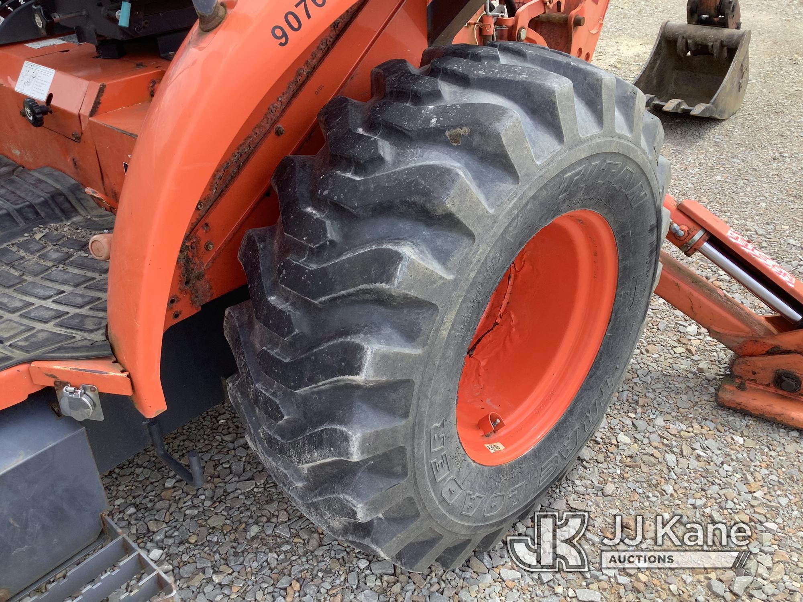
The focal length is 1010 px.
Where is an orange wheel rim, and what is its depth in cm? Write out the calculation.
Location: (538, 337)
Edges: (477, 462), (596, 214)
Size in pixels = sqrt((596 - 477)^2 + (462 - 214)^2) = 275 px
Physical size ≈ 63.6 cm
Depth = focal length * physical size / size in pixels = 1010 * 63.6 / 275 = 233.6 cm
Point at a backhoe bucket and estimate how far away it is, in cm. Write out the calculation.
Location: (697, 70)
Edges: (636, 79), (746, 62)
Size in pixels = sqrt((746 - 636)^2 + (79 - 62)^2) = 111 px
Physical size ≈ 49.4 cm
Depth = focal length * physical size / size in pixels = 1010 * 49.4 / 111 = 449.5 cm
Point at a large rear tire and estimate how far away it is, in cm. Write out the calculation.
Location: (438, 287)
Edges: (334, 532), (563, 54)
Size in pixels = sqrt((563 - 334)^2 + (532 - 54)^2) = 530 px
Physical size ≈ 94.9 cm
Depth = focal length * physical size / size in pixels = 1010 * 94.9 / 530 = 180.8 cm
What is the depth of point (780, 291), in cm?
255.6
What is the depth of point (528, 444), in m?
2.23
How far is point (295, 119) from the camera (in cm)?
191.5
